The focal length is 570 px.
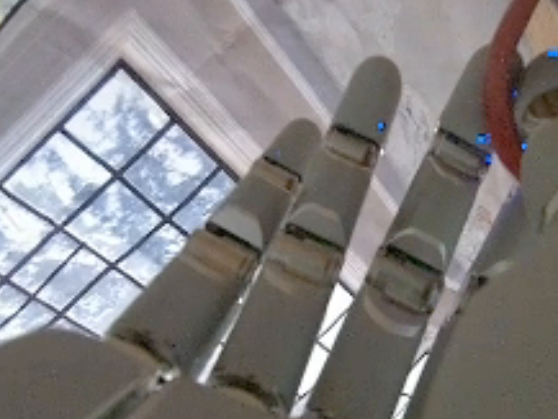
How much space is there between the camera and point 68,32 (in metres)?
0.440

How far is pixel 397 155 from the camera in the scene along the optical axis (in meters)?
0.562

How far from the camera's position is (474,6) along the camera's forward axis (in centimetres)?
52.3

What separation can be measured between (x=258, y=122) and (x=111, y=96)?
114 millimetres

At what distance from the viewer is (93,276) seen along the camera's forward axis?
531mm

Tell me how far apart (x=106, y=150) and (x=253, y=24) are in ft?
0.478

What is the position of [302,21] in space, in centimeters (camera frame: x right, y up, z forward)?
(2.3, 13.6, 48.2)

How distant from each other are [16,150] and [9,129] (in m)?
0.015

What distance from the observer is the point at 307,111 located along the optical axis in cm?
51.3

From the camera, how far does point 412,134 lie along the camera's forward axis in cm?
55.9

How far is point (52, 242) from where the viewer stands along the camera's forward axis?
0.509m

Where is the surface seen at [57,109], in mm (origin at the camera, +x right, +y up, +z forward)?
(-156, 64, 460)

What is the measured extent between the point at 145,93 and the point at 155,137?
3.3cm

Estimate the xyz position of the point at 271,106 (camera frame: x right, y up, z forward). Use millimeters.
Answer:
(-3, 78, 502)

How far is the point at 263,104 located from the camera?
50.0 cm

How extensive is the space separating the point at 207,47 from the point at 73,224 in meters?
0.174

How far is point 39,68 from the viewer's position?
445 mm
